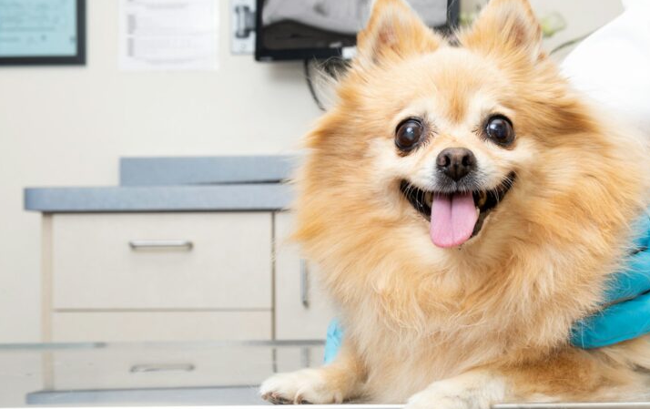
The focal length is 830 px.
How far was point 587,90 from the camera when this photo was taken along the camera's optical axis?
1384 mm

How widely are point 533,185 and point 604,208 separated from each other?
93 mm

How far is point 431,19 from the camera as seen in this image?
3.02 metres

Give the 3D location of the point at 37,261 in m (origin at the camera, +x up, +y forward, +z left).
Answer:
(-0.22, 3.23, 1.10)

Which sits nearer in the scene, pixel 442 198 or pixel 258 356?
pixel 442 198

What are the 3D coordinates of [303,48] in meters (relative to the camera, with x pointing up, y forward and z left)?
(0.57, 3.07, 0.08)

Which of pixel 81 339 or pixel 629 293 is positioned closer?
pixel 629 293

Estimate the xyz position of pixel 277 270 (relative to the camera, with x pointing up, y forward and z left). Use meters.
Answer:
(-0.20, 2.53, 0.14)

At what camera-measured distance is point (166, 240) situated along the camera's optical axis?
100 inches

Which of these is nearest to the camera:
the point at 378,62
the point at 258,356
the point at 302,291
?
the point at 378,62

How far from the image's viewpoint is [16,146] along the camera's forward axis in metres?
3.26

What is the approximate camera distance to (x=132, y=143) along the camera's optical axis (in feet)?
10.6

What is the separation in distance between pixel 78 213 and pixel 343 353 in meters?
1.62

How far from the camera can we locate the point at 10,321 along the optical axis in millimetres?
3199

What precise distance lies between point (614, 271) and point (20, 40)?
9.28 feet

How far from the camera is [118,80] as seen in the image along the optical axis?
10.6ft

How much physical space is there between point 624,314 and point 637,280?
5 cm

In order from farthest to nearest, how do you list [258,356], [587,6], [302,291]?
[587,6]
[302,291]
[258,356]

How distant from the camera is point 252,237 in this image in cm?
254

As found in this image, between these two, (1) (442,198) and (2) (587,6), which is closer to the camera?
(1) (442,198)

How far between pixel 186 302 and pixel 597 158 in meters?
1.71

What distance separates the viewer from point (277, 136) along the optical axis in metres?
3.21

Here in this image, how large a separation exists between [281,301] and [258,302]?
0.23 feet
